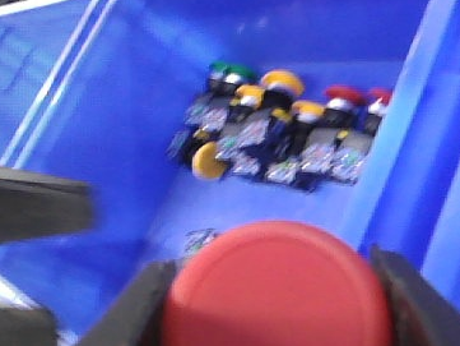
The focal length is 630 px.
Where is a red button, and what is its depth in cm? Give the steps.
Position in the image: (278, 326)
Endpoints: (163, 337), (390, 337)
Span in pixels = 390 - 163 = 227 px
True span ≈ 3.5 cm
Distance from the camera = focal length × true span / span in pixels = 630 × 3.5 / 227 = 9.7 cm
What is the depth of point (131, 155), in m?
0.665
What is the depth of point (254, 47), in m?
0.653
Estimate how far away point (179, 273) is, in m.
0.111
